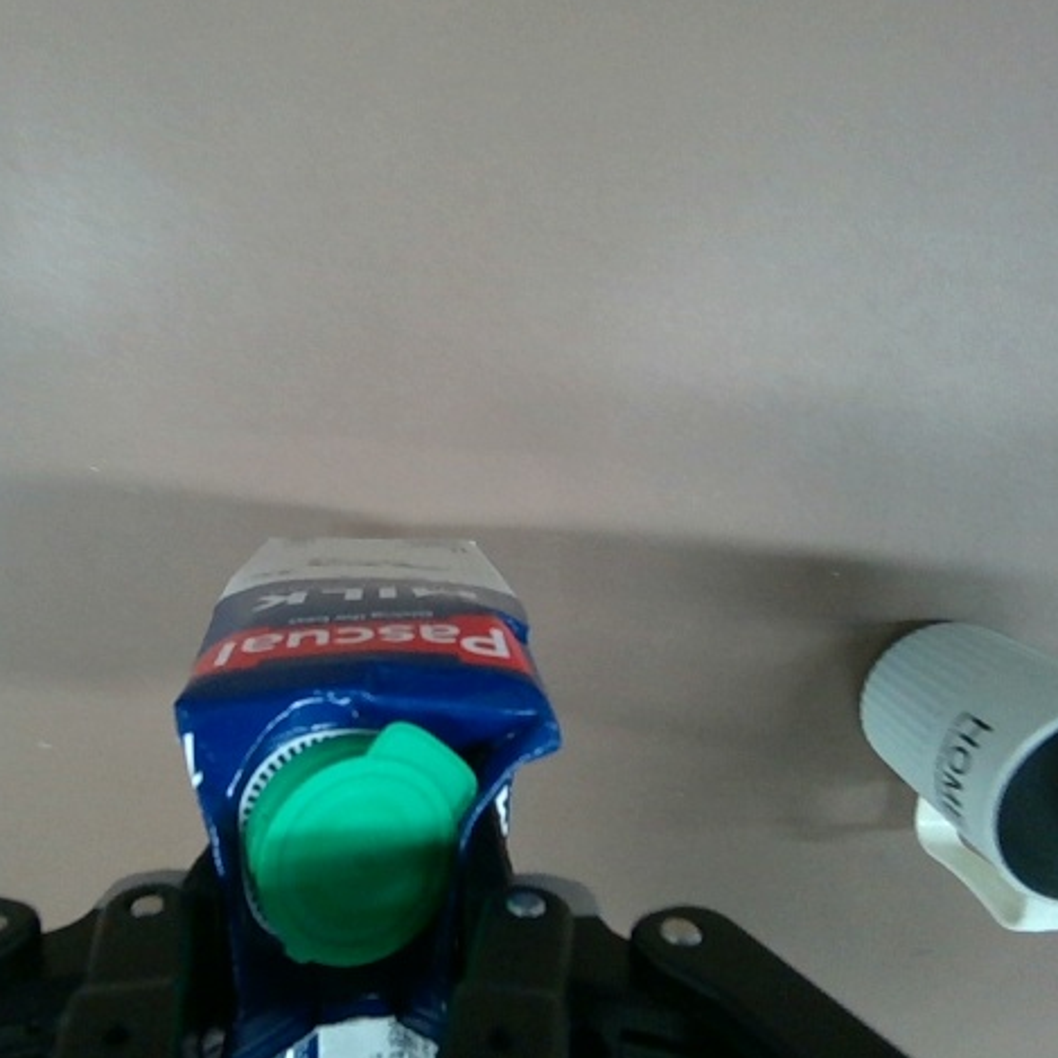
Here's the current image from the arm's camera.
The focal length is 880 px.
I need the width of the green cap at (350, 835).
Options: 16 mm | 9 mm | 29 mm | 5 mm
29 mm

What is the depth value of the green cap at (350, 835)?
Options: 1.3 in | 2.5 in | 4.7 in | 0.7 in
4.7 in

